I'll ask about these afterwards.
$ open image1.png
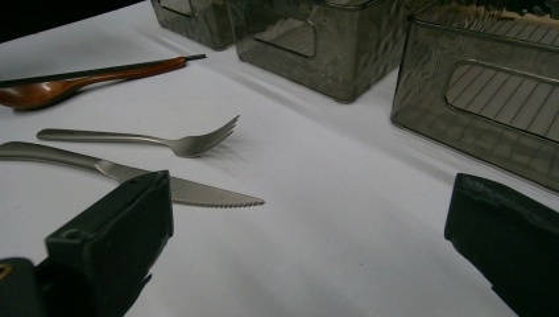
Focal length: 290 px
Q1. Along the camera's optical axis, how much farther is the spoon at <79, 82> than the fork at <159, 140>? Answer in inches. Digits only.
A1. 2.5

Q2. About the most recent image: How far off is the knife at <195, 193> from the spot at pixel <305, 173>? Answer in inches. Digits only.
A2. 2.9

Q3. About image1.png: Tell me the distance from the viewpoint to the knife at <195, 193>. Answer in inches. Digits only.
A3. 7.3

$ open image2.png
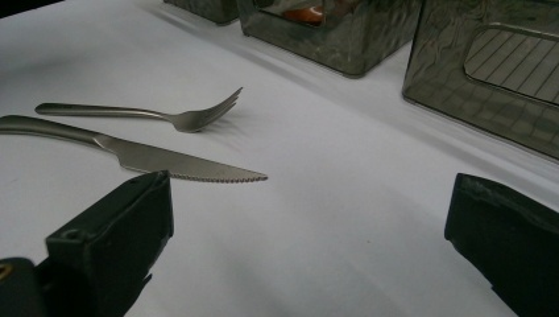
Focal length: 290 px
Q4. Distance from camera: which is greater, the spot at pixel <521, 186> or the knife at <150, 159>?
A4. knife at <150, 159>

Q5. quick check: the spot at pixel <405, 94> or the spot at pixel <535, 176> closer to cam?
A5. spot at pixel <535, 176>

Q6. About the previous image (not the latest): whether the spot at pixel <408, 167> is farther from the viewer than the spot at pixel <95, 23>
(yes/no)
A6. no

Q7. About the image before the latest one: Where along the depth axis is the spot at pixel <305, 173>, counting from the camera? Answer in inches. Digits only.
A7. 7.5

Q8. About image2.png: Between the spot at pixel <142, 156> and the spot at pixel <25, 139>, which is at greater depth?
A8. spot at pixel <25, 139>

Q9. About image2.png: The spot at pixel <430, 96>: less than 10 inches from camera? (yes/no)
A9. yes

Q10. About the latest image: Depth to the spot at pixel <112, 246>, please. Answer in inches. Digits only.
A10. 2.4

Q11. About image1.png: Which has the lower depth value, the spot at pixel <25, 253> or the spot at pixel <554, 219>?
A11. spot at pixel <554, 219>

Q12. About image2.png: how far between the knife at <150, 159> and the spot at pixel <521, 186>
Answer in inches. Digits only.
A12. 8.4

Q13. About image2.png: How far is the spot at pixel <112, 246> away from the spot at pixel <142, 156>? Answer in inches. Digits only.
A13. 5.6

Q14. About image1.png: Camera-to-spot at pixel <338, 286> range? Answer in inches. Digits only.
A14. 5.4

